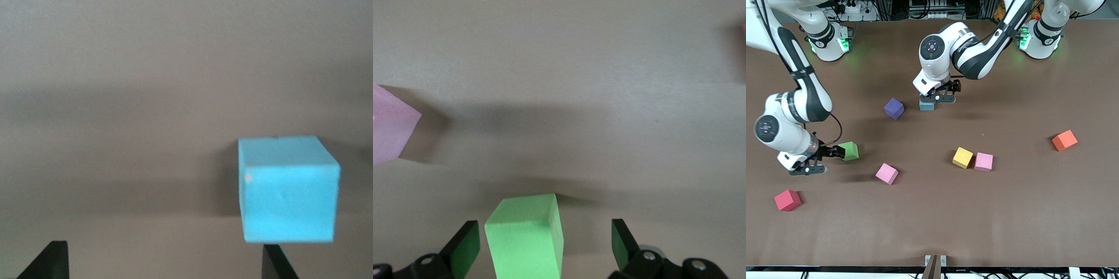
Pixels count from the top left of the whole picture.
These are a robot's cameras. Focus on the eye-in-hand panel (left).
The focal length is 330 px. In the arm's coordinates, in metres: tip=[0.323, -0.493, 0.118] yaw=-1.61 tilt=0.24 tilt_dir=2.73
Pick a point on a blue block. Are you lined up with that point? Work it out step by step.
Blue block: pixel (287, 190)
Going straight down, the gripper lands at: (187, 163)
Error right in the picture ≈ 0.072 m
Error up in the picture ≈ 0.008 m (measured parallel to the ground, though from here the point appears below the landing spot)
Picture right, in the arm's axes = (cos(yaw), sin(yaw)) = (cos(-1.61), sin(-1.61)) = (-0.039, -0.999)
Picture up, in the arm's axes = (-sin(yaw), cos(yaw)) = (0.999, -0.039)
Move = error right * picture right + error up * picture up = 0.072 * (-0.039, -0.999) + 0.008 * (0.999, -0.039) = (0.005, -0.072) m
Target = tip + move = (0.323, -0.493) + (0.005, -0.072) = (0.328, -0.565) m
Distance to move = sqrt(0.005^2 + (-0.072)^2) = 0.072 m
Lined up (within 0.02 m)? 0.072 >= 0.02, so no
